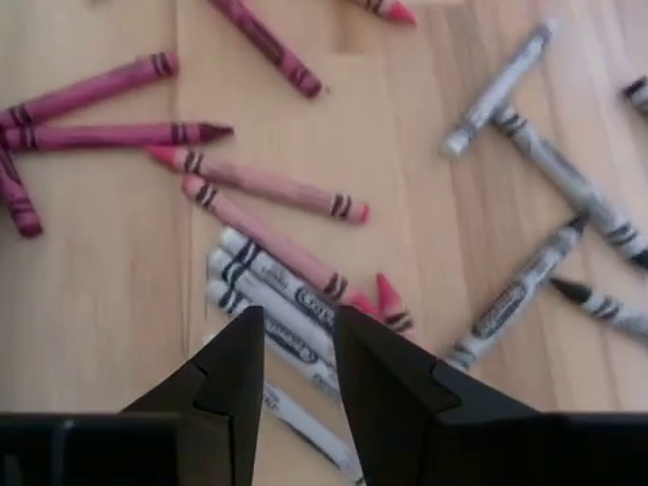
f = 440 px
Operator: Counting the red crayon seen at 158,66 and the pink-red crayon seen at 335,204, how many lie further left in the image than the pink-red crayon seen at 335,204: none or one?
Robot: one
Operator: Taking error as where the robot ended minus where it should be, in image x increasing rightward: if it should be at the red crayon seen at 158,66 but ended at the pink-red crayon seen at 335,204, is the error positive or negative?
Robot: positive
